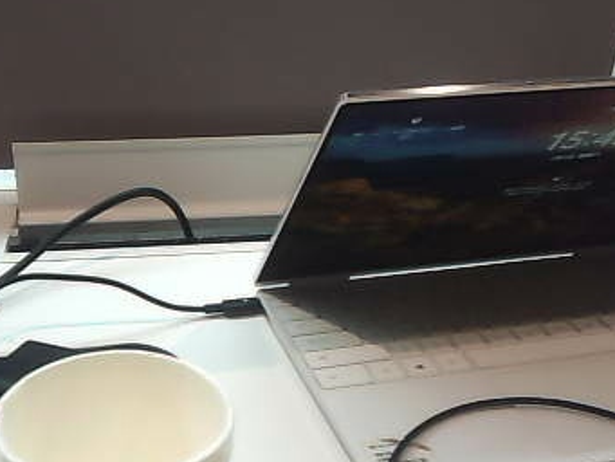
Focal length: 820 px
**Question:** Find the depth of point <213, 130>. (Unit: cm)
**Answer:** 70.1

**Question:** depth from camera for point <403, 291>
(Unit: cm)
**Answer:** 52.7

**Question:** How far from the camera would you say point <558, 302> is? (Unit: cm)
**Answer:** 52.3

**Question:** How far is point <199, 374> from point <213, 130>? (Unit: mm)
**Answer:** 456

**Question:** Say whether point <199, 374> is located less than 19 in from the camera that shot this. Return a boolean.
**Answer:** True

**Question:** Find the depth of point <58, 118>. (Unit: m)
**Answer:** 0.670

